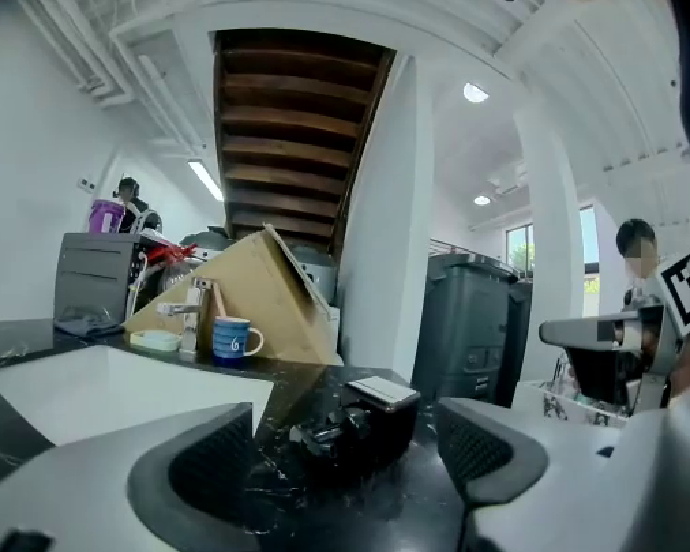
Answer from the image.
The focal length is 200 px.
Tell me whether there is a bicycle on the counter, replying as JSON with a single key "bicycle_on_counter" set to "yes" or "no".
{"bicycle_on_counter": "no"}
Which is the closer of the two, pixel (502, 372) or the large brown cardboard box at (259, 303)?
the large brown cardboard box at (259, 303)
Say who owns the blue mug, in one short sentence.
I can't tell from the photo who owns the mug.
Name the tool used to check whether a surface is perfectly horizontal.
A spirit level
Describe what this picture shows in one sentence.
A wide-angle view from between gripper jaws shows a dark counter with a sink, a faucet, a mug and a black device, with cardboard, bins, a wooden staircase and people in the white room behind.
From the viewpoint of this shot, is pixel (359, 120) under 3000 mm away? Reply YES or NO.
YES
